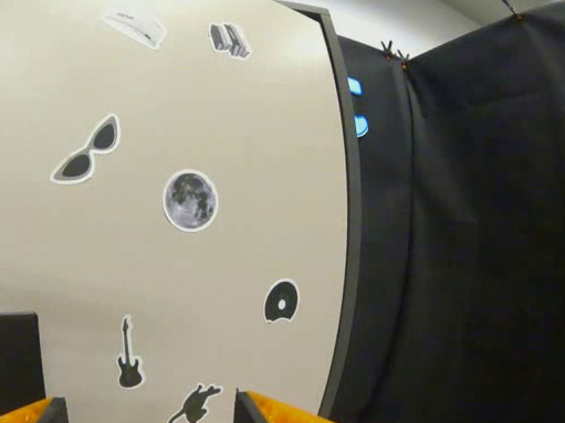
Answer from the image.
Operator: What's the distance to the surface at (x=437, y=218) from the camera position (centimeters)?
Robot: Around 106.2 cm.
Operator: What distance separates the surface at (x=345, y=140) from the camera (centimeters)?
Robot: Looks like 39.0 cm.
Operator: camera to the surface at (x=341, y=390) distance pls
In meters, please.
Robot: Close to 1.042 m.
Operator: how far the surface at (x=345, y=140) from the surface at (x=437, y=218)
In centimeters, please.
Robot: Looks like 79.7 cm.
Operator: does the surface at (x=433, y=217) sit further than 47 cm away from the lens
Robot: Yes
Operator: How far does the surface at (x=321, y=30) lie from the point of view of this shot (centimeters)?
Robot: 39.8 cm.
